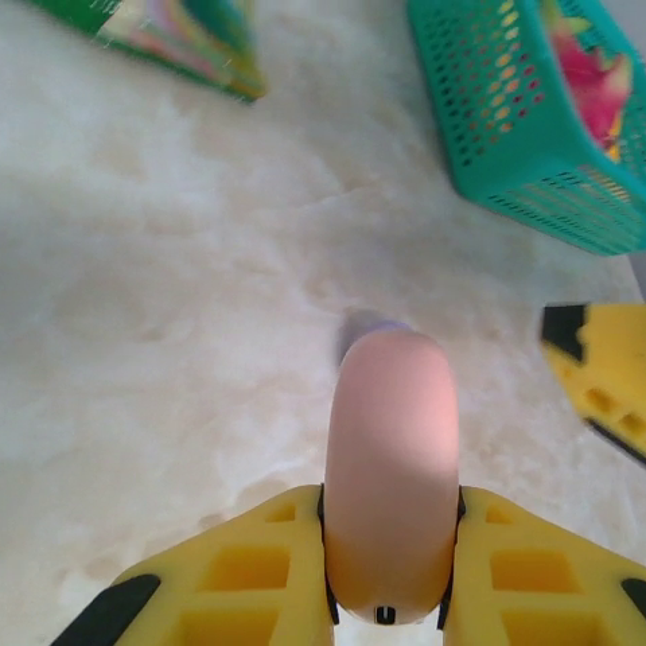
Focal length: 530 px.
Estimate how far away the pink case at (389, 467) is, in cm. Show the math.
True span ~ 1.9 cm
Edges: (326, 467), (458, 467)
Span in pixels = 458 - 326 = 132 px
Depth = focal length * true span / span in pixels = 530 * 1.9 / 132 = 7.6 cm
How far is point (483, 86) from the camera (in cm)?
36.3
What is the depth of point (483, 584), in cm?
6.1
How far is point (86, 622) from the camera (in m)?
0.055
